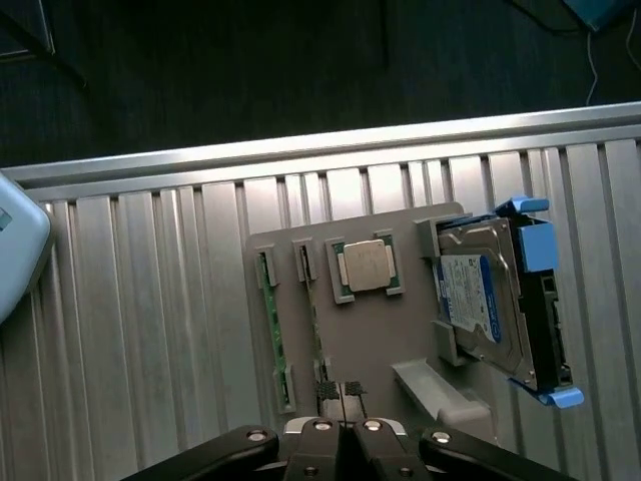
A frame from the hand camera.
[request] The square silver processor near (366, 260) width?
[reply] Roughly 4.3 centimeters
